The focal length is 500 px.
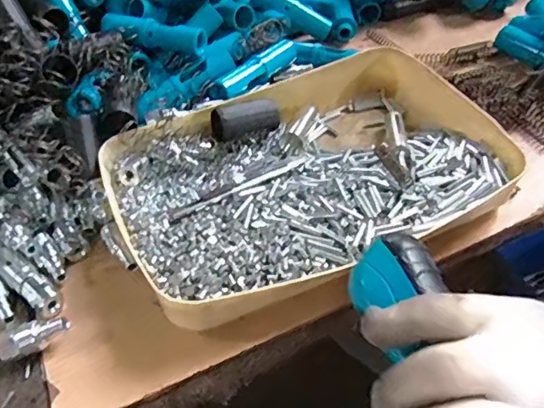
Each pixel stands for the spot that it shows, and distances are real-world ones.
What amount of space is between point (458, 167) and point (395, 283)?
0.251 meters

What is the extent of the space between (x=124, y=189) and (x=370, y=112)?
0.274 m

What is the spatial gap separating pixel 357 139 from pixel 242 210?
0.553 ft

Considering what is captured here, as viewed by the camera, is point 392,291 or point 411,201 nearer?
point 392,291

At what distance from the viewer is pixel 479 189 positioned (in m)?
0.432

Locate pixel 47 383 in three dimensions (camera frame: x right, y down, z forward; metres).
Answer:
(-0.161, 0.129, 0.357)

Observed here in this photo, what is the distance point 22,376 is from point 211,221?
182 mm

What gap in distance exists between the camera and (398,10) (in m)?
0.692

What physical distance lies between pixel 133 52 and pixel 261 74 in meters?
0.137

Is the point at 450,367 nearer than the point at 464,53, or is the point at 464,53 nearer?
the point at 450,367

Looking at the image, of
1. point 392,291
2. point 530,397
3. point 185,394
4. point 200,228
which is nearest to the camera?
point 530,397

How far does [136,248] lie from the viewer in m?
0.384

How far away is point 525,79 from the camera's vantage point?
1.719 feet

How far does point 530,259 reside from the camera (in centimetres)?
70.5

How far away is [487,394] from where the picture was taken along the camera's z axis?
0.187 meters

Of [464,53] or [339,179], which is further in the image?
[464,53]

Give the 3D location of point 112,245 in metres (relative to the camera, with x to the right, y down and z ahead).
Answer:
(-0.136, 0.036, 0.423)

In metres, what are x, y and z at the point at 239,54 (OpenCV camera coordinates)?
(-0.036, -0.168, 0.568)

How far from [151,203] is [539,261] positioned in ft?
1.788

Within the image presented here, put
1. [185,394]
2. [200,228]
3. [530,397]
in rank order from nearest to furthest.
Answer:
[530,397] < [185,394] < [200,228]

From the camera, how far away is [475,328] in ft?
0.651

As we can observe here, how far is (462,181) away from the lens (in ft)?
1.436

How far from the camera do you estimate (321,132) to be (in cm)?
52.5
